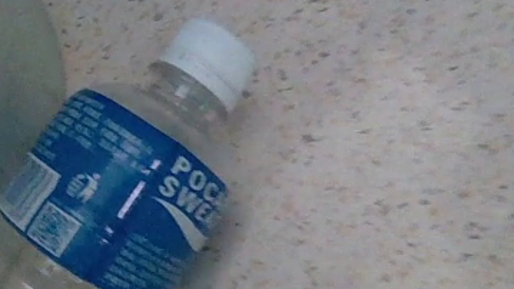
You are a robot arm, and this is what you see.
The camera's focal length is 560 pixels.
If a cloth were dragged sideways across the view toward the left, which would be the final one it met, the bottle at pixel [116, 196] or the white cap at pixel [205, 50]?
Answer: the bottle
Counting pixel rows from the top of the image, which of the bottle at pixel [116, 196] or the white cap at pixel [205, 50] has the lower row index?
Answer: the white cap
